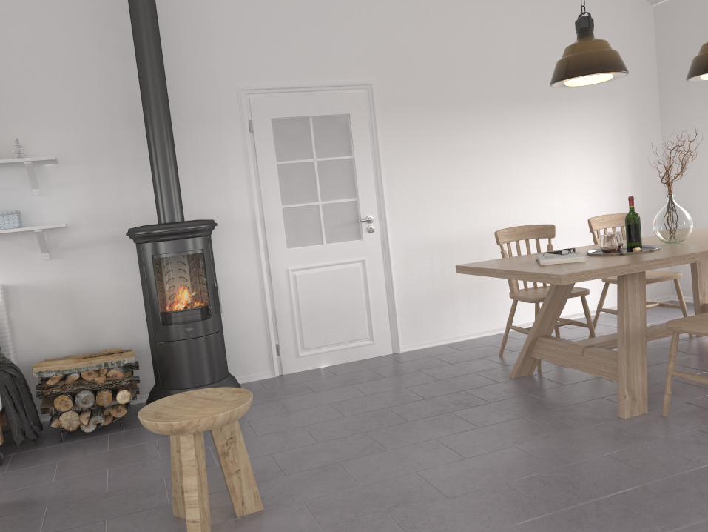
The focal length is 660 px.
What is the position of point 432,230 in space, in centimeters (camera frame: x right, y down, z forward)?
(62, -28, 517)

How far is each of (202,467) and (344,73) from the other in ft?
10.8

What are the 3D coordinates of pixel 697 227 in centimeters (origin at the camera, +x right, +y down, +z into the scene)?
(297, -34, 567)

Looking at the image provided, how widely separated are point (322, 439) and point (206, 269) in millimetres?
1340

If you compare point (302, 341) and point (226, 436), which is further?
point (302, 341)

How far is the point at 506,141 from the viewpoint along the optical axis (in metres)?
5.36

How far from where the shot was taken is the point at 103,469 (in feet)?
10.7

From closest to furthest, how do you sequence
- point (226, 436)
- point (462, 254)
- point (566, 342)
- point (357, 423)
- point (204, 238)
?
point (226, 436)
point (357, 423)
point (566, 342)
point (204, 238)
point (462, 254)

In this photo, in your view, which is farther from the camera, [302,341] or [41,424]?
[302,341]

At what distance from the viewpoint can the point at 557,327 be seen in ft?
14.7

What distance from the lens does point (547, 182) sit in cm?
551

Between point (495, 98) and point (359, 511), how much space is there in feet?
12.4

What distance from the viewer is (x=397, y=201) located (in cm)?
505

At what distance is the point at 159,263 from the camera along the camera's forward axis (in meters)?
3.93

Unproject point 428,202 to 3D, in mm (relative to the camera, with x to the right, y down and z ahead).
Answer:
(586, -496, 5146)

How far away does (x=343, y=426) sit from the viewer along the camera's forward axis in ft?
11.6

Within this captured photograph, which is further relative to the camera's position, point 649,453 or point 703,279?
point 703,279

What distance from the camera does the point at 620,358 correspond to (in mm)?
3305

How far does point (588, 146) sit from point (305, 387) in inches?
127

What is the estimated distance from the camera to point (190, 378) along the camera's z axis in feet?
13.1

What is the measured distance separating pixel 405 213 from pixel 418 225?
0.48ft

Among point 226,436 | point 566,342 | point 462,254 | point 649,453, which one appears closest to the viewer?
point 226,436

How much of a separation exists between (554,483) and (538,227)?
2.44 meters
